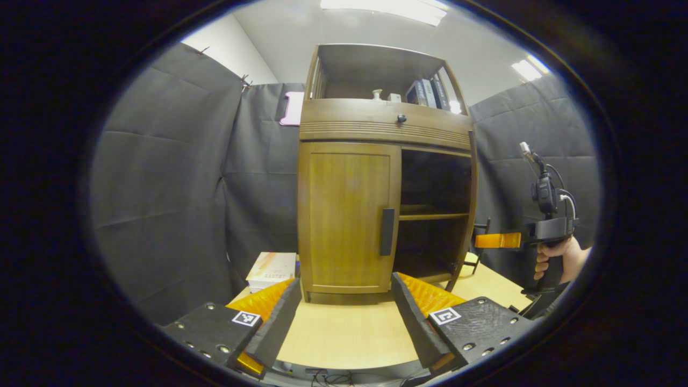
Give the depth of the spot at pixel x=212, y=262 relative to the camera. Roughly is fine. Reply in plain English.
Answer:
Roughly 8 in.
Tell me how far into the scene the spot at pixel x=278, y=94 sits, measured from the camera. Roughly is fine. Reply in plain English.
Answer:
Maybe 11 in.
Need depth of the shoe cabinet located at x=384, y=177 from the camera. Roughly is fine. Reply in plain English.
Answer:
It's roughly 5 in from the lens.
What's the camera depth reading for the spot at pixel x=474, y=208? Roughly is fine. Reply in plain English.
Answer:
5 in.
